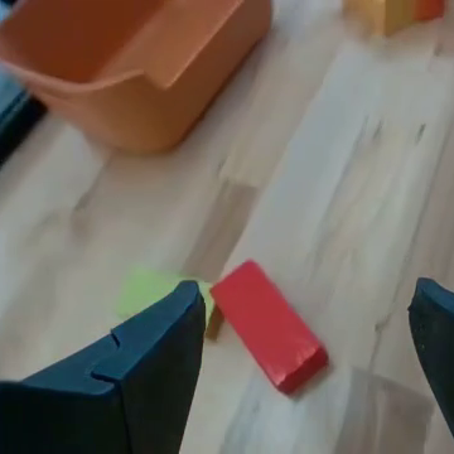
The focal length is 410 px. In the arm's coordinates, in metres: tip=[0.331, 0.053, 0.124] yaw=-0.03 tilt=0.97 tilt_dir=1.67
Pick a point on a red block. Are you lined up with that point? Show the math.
Red block: pixel (288, 352)
Where the gripper would land if it went straight down: (334, 400)
Offset right in the image ~ -0.019 m
Offset up in the image ~ 0.016 m
Image right, in the arm's axes = (cos(yaw), sin(yaw)) = (cos(-0.03), sin(-0.03)) = (1.000, -0.030)
Image up, in the arm's axes = (-sin(yaw), cos(yaw)) = (0.030, 1.000)
Move = offset right * image right + offset up * image up = -0.019 * (1.000, -0.030) + 0.016 * (0.030, 1.000) = (-0.019, 0.017) m
Target = tip + move = (0.331, 0.053) + (-0.019, 0.017) = (0.312, 0.070) m
Length of the move = sqrt((-0.019)**2 + 0.017**2) = 0.025 m
Lined up (within 0.02 m)? 0.025 >= 0.02, so no
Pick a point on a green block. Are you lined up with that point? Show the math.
Green block: pixel (151, 284)
Where the gripper would land if it went straight down: (334, 400)
Offset right in the image ~ -0.103 m
Offset up in the image ~ 0.069 m
Image right, in the arm's axes = (cos(yaw), sin(yaw)) = (cos(-0.03), sin(-0.03)) = (1.000, -0.030)
Image up, in the arm's axes = (-sin(yaw), cos(yaw)) = (0.030, 1.000)
Move = offset right * image right + offset up * image up = -0.103 * (1.000, -0.030) + 0.069 * (0.030, 1.000) = (-0.101, 0.072) m
Target = tip + move = (0.331, 0.053) + (-0.101, 0.072) = (0.230, 0.125) m
Length of the move = sqrt((-0.101)**2 + 0.072**2) = 0.124 m
Lined up (within 0.02 m)? 0.124 >= 0.02, so no
